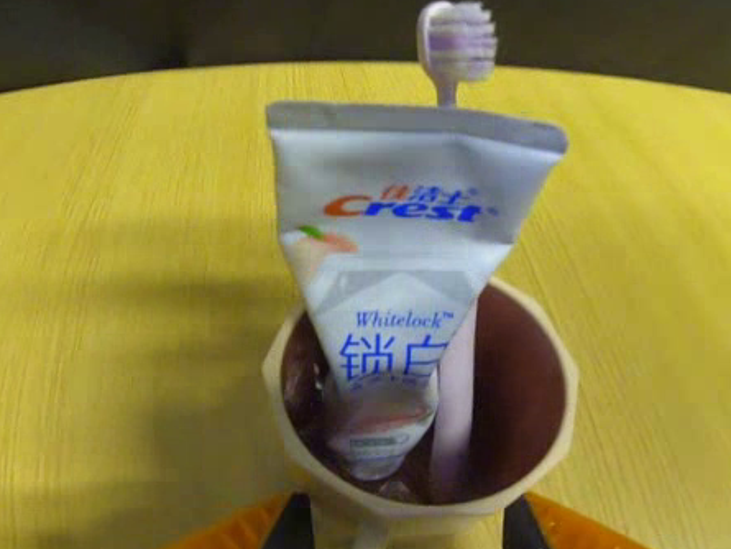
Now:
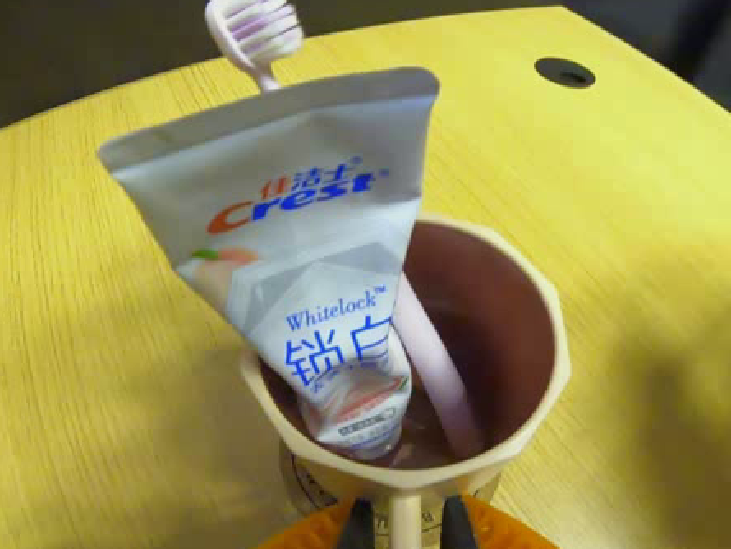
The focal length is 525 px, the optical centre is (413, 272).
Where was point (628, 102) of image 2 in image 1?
out of view
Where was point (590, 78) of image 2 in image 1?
out of view
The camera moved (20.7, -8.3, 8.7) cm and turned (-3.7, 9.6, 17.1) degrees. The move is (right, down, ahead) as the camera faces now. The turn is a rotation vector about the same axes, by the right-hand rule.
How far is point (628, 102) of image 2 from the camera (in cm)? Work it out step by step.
Same point in image 1: out of view, so can't triangulate
Depth: about 39.3 cm
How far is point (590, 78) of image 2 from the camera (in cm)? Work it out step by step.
Same point in image 1: out of view, so can't triangulate
Depth: about 40.7 cm
